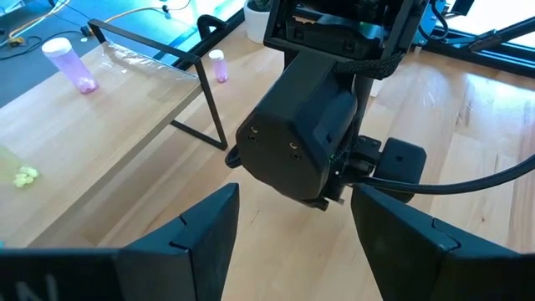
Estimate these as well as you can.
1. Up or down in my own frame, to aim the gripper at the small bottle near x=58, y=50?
up
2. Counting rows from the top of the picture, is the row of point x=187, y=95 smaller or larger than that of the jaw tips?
smaller
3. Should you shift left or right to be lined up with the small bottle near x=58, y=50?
left
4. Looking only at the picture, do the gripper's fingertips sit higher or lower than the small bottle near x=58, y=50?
lower
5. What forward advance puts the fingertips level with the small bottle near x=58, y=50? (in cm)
21.8
